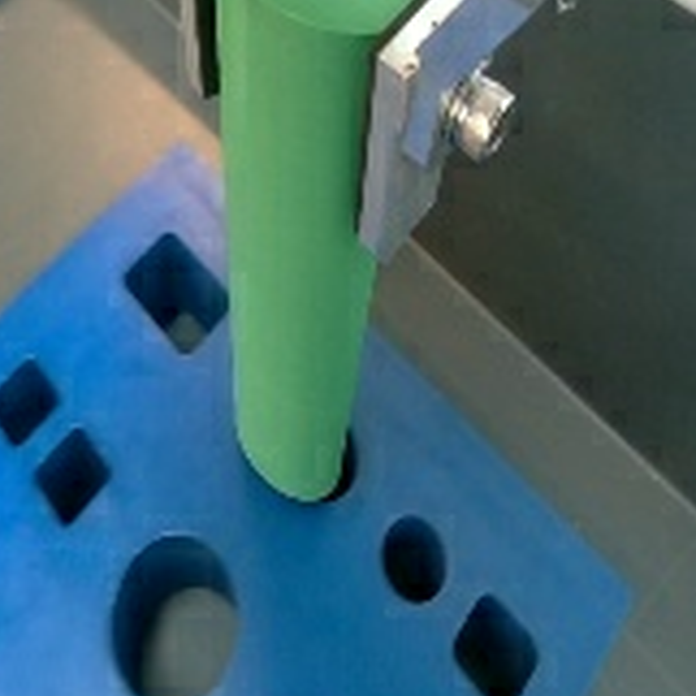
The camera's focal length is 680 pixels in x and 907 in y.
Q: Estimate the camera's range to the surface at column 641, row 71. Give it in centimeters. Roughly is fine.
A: Around 25 centimeters.
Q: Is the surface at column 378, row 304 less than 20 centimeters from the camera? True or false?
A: false
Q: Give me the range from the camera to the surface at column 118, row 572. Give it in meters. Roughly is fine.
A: It's roughly 0.23 meters from the lens.
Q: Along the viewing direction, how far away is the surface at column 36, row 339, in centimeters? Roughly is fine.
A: Estimated at 26 centimeters.
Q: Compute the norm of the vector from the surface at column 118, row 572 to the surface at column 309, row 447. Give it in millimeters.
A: 82 millimeters
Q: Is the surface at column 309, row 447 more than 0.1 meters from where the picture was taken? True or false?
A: true
